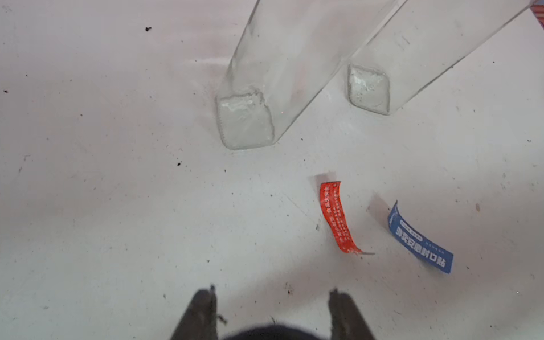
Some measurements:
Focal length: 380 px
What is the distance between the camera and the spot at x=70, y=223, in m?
Somewhere near 0.272 m.
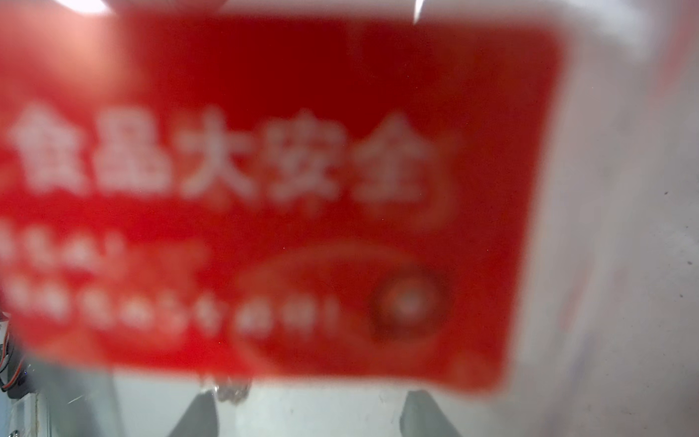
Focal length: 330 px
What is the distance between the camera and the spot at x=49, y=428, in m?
Somewhere near 0.254 m.
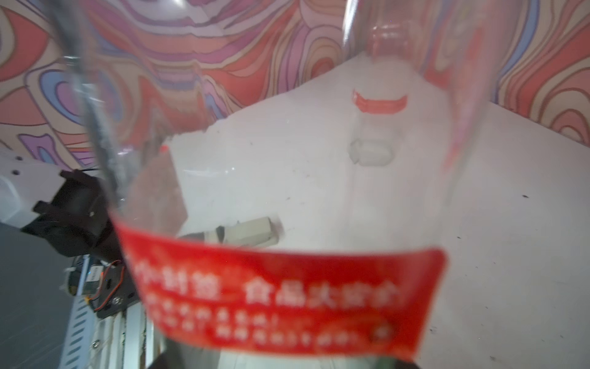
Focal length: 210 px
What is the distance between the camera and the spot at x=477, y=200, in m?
Somewhere near 0.317 m.
